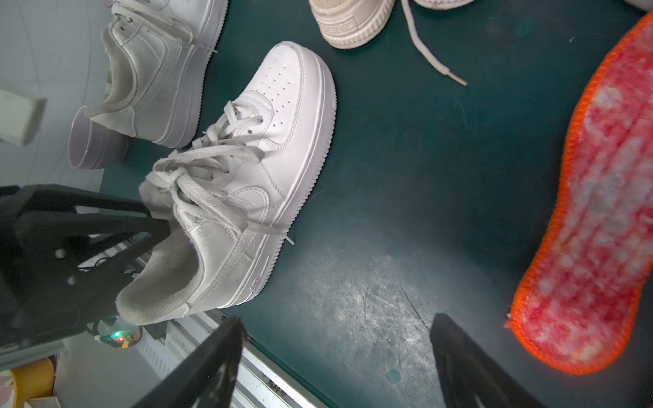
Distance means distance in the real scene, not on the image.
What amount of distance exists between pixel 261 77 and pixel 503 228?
245 millimetres

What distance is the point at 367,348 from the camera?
213 millimetres

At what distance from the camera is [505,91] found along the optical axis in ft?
0.588

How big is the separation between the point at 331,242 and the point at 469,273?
0.123 meters

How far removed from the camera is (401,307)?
202mm

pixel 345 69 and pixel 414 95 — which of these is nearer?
pixel 414 95

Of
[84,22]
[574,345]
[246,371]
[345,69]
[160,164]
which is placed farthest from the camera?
[84,22]

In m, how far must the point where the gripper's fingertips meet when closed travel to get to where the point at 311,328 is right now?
0.165

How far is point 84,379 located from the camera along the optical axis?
0.479 m

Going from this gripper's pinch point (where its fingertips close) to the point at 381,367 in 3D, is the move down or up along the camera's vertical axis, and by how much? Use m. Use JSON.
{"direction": "down", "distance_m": 0.088}

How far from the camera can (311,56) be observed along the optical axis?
0.218 metres

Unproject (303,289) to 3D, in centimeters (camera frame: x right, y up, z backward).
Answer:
(-2.5, -8.9, -25.0)

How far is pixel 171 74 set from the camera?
319mm

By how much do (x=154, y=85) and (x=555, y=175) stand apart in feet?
1.436

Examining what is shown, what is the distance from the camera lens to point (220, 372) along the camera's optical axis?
72 millimetres

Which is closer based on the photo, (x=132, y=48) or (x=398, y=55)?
(x=398, y=55)

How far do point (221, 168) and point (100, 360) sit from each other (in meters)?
0.532

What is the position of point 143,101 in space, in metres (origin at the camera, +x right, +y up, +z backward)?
(-0.243, 0.124, -0.301)

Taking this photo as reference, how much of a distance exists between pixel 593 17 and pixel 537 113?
0.067 m

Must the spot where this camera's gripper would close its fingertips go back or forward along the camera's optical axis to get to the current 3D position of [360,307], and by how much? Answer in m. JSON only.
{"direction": "forward", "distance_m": 0.124}

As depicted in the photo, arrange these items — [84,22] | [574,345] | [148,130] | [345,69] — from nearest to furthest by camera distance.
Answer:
[574,345], [345,69], [148,130], [84,22]

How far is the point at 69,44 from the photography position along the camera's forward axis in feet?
1.450

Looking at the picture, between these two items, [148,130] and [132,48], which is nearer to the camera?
[132,48]

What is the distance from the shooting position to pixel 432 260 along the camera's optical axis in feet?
0.635

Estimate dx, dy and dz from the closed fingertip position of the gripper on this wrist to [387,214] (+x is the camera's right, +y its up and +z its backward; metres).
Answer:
(0.056, 0.040, -0.119)

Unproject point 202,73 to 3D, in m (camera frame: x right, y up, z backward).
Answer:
(-0.196, 0.188, -0.360)
